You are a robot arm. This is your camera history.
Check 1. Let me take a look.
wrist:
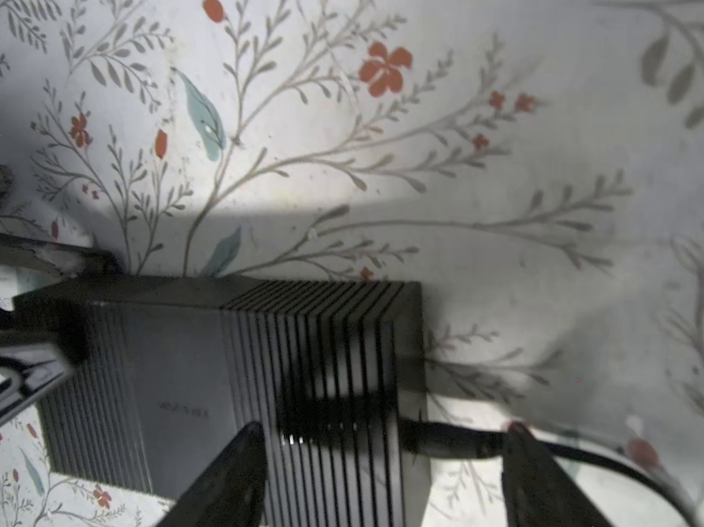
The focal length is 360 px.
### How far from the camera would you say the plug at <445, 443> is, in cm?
Approximately 10.7 centimeters

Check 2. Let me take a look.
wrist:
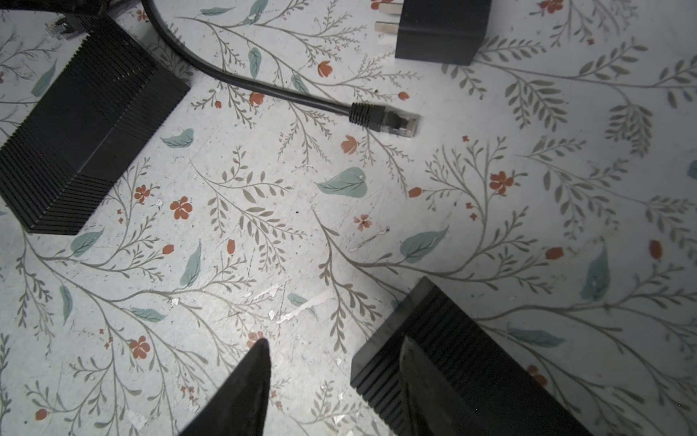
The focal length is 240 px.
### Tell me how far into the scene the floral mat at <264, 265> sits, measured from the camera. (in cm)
Approximately 16.6 centimeters

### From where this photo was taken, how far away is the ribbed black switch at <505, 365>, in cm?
Approximately 11.6 centimeters

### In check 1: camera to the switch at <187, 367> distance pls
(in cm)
Approximately 11.8 centimeters

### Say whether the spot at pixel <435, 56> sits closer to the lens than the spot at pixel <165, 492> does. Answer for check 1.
Yes

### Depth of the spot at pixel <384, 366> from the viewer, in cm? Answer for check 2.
Approximately 12.4 centimeters

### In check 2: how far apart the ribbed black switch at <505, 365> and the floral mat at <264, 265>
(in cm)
Approximately 14.3 centimeters

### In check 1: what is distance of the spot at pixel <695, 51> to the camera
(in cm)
Approximately 6.7 centimeters

